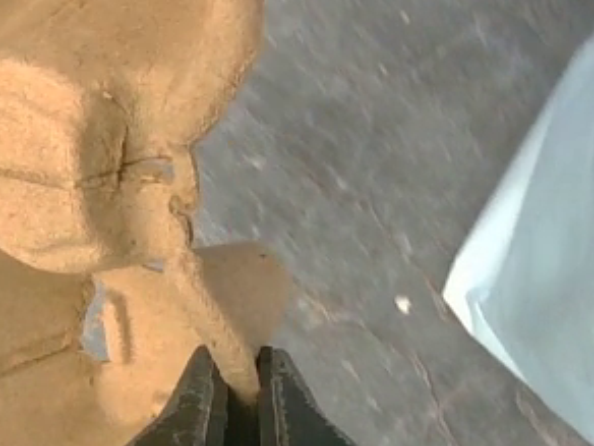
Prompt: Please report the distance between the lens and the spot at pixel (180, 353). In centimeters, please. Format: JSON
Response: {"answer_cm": 16.0}

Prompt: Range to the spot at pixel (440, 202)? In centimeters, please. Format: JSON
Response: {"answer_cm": 38.9}

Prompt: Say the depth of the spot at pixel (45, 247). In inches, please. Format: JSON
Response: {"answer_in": 5.2}

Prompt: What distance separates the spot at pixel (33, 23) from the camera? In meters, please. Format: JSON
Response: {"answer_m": 0.135}

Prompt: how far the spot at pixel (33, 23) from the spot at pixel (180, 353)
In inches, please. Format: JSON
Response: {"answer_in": 2.7}

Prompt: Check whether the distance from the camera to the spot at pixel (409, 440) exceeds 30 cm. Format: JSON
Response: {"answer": true}

